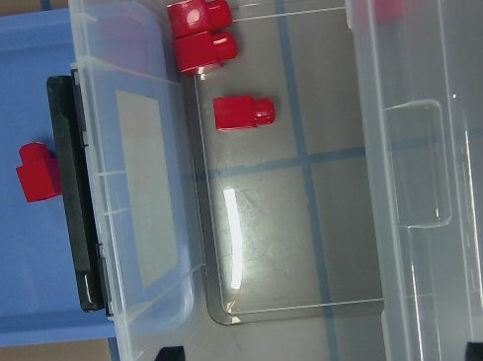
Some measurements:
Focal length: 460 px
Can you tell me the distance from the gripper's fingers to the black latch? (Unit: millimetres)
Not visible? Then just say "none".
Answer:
247 mm
